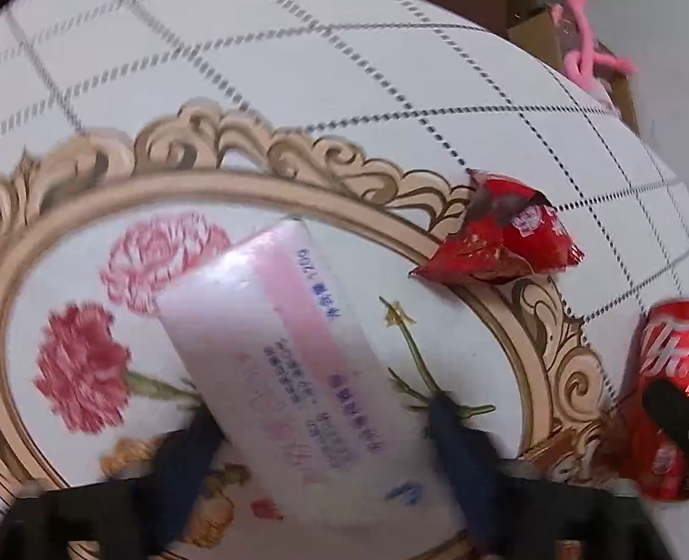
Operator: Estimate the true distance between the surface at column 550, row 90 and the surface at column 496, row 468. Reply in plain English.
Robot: About 20.8 cm apart.
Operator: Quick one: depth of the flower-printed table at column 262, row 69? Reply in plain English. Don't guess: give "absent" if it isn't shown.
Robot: The camera is 13.8 cm from the flower-printed table at column 262, row 69.
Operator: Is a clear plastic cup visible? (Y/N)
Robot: N
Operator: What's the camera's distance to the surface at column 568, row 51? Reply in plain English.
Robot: It's 61.0 cm away.
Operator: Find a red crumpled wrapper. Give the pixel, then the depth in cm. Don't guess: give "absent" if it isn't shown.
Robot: column 504, row 239, 12.5 cm
